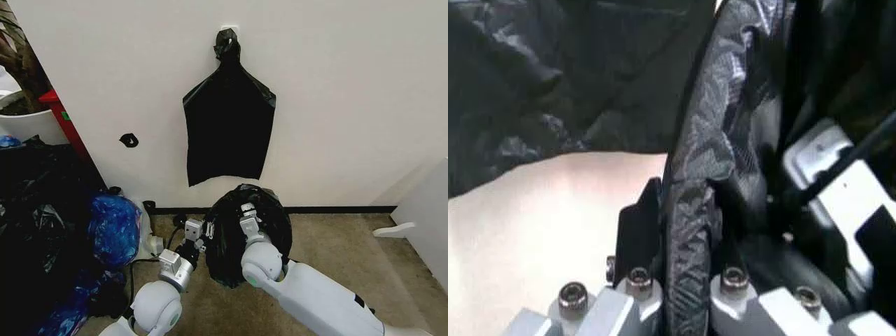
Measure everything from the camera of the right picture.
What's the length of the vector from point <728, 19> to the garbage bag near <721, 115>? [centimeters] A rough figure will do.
3 centimeters
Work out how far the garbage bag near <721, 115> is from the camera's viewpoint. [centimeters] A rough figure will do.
11 centimeters
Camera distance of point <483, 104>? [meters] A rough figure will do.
0.27 meters
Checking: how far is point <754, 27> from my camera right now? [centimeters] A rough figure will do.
12 centimeters
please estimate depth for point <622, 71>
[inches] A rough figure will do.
14 inches
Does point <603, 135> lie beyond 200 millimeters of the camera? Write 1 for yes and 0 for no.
1
